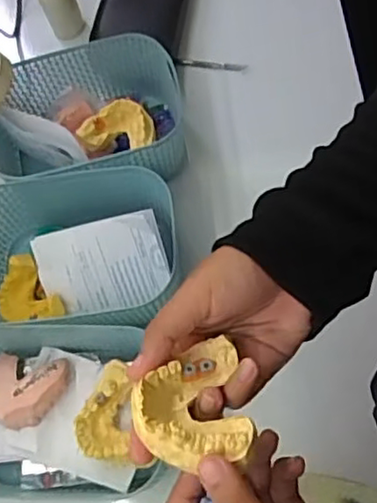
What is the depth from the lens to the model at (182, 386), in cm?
31.6
